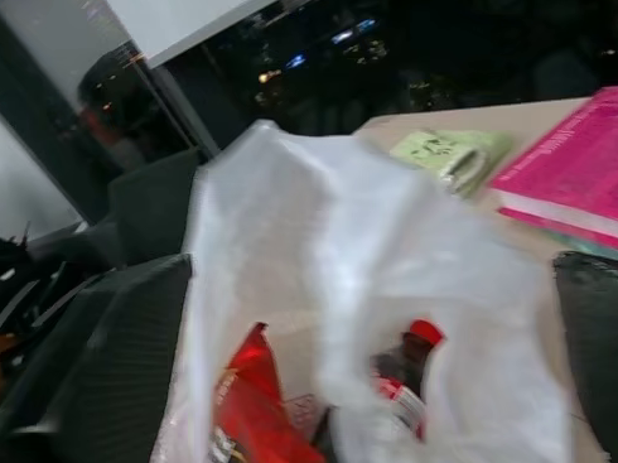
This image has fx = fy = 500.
In camera coordinates, the red cap at (426, 332) has a depth of 30.1cm.
The estimated distance from point (81, 362) to the red cap at (426, 332) is 26.4cm.
The distance from the camera to point (500, 205) comes out to 49.7cm.
A straight line from point (500, 205) to point (153, 293) would be 47.1cm long.
In this photo, of point (153, 293) and point (469, 179), the more distant one is point (469, 179).
Point (57, 348) is at a depth of 6.4cm.
Point (134, 316) and point (133, 303) sit about 0.2cm from each other.
